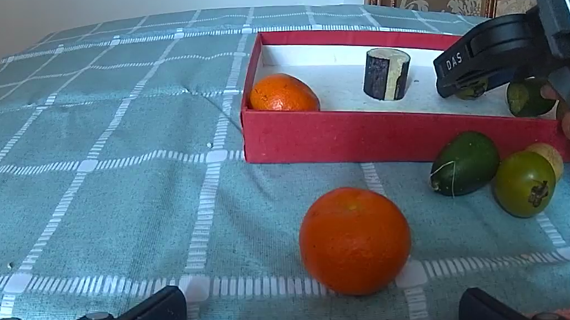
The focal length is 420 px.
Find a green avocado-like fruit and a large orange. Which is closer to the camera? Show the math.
Green avocado-like fruit: at (461, 162), depth ~ 20.7 cm
Large orange: at (353, 241), depth ~ 14.7 cm
Compare the depths: 14.7 < 20.7
Answer: large orange
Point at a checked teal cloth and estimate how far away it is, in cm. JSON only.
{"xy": [56, 173], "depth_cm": 22.5}
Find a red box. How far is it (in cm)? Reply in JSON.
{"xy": [390, 132], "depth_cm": 22.7}
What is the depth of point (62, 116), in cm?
29.2
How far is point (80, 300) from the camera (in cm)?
14.7
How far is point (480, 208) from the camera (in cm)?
21.0
